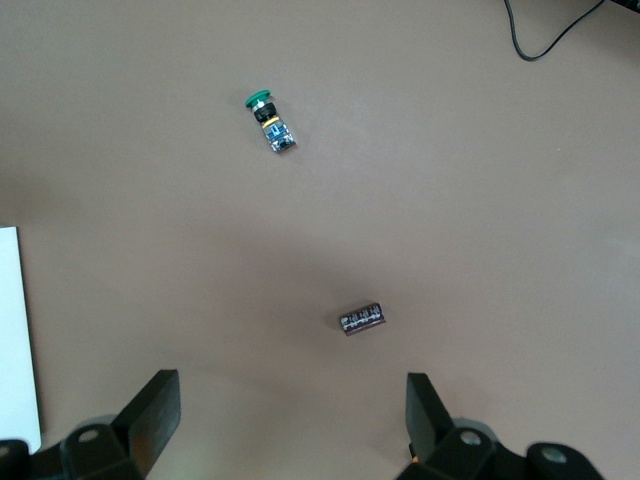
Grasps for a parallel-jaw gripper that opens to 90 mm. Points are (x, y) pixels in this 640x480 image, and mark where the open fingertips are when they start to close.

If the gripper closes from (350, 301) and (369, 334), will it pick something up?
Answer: Yes

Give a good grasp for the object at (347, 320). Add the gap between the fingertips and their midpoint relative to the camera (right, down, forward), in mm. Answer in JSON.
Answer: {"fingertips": [[356, 302], [367, 331]], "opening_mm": 49, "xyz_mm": [59, 112, 573]}

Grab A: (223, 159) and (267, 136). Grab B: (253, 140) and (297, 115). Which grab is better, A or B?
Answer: B

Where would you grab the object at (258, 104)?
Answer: [[256, 132], [288, 114]]

